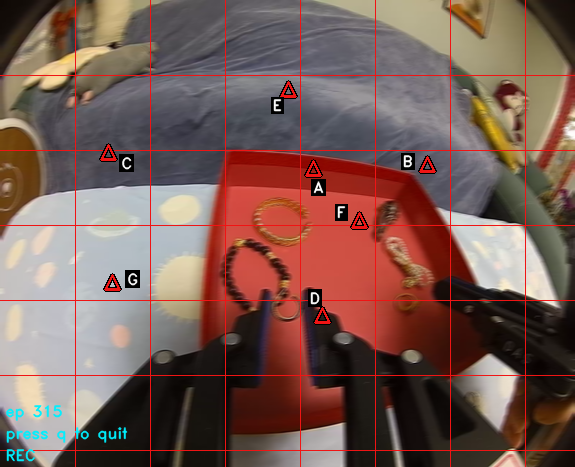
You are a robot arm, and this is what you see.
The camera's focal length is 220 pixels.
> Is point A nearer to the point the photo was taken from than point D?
no
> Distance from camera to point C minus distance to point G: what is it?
about 39.0 centimetres
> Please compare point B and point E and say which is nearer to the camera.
point E
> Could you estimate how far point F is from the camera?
about 25.3 centimetres
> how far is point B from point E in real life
about 57.7 centimetres
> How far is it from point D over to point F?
about 18.4 centimetres
